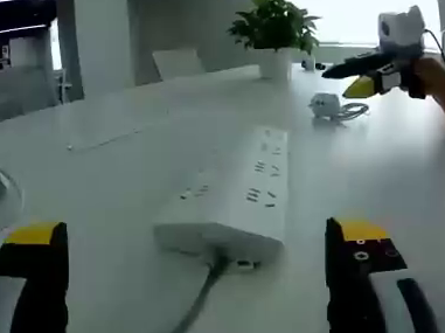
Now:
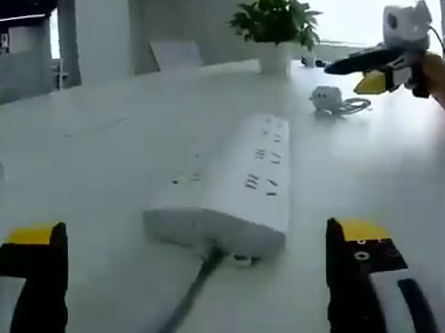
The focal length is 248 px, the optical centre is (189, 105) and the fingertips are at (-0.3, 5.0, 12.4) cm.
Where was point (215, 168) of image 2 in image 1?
[218, 182]
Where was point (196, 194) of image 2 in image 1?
[201, 208]
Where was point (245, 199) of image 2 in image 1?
[246, 211]
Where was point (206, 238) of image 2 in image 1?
[211, 247]
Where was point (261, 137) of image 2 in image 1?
[261, 150]
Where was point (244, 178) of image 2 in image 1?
[245, 191]
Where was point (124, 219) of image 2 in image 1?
[134, 234]
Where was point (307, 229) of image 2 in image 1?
[305, 234]
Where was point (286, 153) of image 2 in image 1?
[285, 165]
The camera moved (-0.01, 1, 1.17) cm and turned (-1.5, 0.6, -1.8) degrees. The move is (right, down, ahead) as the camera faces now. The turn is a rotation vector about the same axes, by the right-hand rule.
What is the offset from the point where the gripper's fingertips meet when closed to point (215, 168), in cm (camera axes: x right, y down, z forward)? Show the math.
Same point in image 1: (218, 182)
Lens distortion: small
Corrected for the turn = (218, 182) rotated by (1.5, -0.6, 1.8) degrees = (213, 176)
Shift in y = 176 - 168 = 8 px, too small to triangulate
Depth by eye: about 17.1 cm
Right of the camera: about 1.8 cm
Down from the camera: about 4.5 cm
From the fingertips = (right, down, depth) - fingertips = (1.8, 4.5, 17.1) - (-0.3, 5.0, 12.4) = (2.1, -0.5, 4.7) cm
Between the fingers? no
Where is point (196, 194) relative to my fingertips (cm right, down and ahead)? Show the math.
Same point in image 1: (201, 208)
Lens distortion: small
Corrected for the turn = (201, 208) rotated by (1.5, -0.6, 1.8) degrees = (195, 201)
Shift in y = 201 - 194 = 7 px, too small to triangulate
Depth by eye: about 14.3 cm
Right of the camera: about 0.4 cm
Down from the camera: about 5.4 cm
From the fingertips = (right, down, depth) - fingertips = (0.4, 5.4, 14.3) - (-0.3, 5.0, 12.4) = (0.7, 0.4, 1.9) cm
Between the fingers? no
